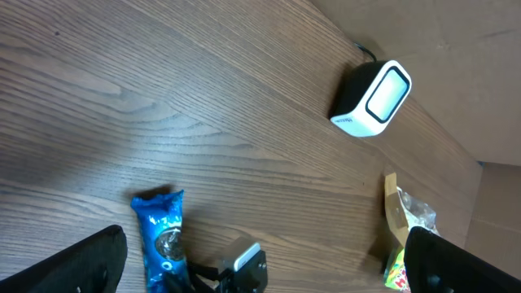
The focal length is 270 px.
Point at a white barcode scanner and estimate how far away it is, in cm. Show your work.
Position in the image: (375, 88)
Endpoints: (345, 131), (394, 60)
Span in pixels = √((394 - 345)² + (131 - 60)²) = 86 px
Real span ≈ 14.1 cm
Distance = focal length · real span / span in pixels = 270 · 14.1 / 86 = 44.3 cm
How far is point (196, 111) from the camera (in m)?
0.342
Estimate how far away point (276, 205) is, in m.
0.429
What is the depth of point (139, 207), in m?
0.293
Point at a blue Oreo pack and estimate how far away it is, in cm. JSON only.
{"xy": [159, 210], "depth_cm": 29.3}
